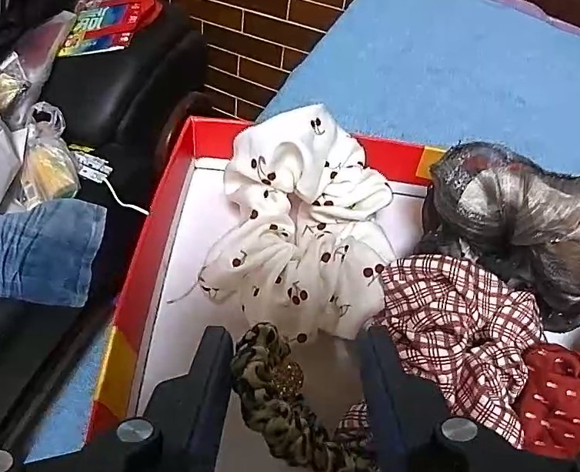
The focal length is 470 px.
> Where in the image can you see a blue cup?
No blue cup in this image
> Find the red checked scrunchie. Give the pixel, then the depth in m.
x=457, y=327, 0.14 m
> Find the white cherry scrunchie. Give the pixel, then the depth in m.
x=303, y=235, 0.17 m
> Give a pixel on a red box, and its distance along the optical axis in m.
x=180, y=196, 0.20 m
> Please compute the straight-line distance between pixel x=530, y=306 and pixel x=148, y=97. [m] A rough figure will do. Leave out the unit.
0.77
